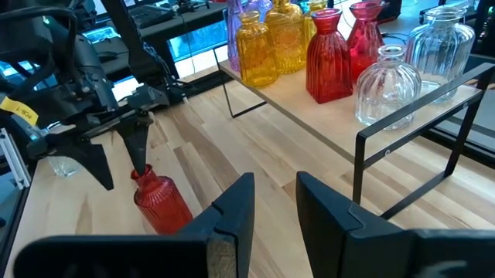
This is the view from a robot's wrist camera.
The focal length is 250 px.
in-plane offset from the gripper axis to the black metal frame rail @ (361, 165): Right by 10.0 cm, down by 5.7 cm.
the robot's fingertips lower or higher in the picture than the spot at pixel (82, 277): Higher.
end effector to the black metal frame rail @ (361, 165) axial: 13.2 cm.
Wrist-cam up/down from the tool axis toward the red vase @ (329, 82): Up.
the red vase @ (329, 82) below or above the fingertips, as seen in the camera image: Above.
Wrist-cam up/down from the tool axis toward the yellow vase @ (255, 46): Up.
